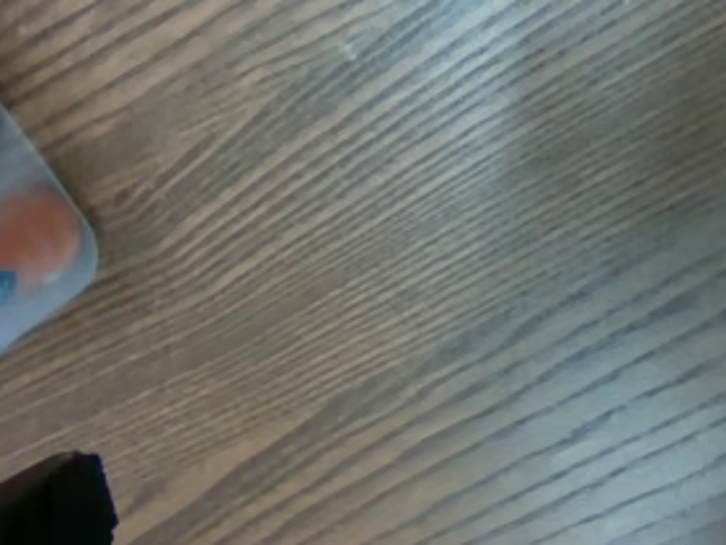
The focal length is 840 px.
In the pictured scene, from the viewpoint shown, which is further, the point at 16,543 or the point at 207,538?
the point at 207,538

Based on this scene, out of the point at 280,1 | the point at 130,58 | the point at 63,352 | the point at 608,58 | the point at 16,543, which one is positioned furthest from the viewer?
the point at 63,352

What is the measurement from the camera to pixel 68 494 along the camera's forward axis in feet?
0.315

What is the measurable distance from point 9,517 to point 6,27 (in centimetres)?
21.6

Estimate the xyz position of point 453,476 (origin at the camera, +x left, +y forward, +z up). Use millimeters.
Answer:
(-31, 279, -66)

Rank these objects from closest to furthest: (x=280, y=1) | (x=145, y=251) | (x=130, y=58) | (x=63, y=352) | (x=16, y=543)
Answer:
(x=16, y=543) < (x=280, y=1) < (x=130, y=58) < (x=145, y=251) < (x=63, y=352)

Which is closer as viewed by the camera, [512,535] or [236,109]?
[236,109]

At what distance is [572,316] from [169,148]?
13.2 cm

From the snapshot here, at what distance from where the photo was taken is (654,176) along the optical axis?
0.221 metres

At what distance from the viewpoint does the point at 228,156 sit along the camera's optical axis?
0.258m

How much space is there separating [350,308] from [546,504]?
0.090 metres

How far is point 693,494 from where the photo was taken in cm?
25.5

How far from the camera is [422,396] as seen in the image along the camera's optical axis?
10.65 inches

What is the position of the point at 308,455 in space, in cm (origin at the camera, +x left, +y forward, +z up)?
(1.6, 29.3, -6.1)

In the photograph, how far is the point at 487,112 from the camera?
0.229 meters

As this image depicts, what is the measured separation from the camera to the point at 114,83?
26.1 centimetres

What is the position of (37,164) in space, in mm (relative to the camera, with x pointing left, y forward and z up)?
(99, 275, 34)

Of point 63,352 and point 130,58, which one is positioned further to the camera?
point 63,352

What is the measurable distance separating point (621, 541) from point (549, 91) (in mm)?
148

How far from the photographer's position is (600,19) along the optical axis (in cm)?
21.0

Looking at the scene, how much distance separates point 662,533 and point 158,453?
0.172 m

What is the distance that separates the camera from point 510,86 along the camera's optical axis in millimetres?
224

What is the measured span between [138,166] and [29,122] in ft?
0.121
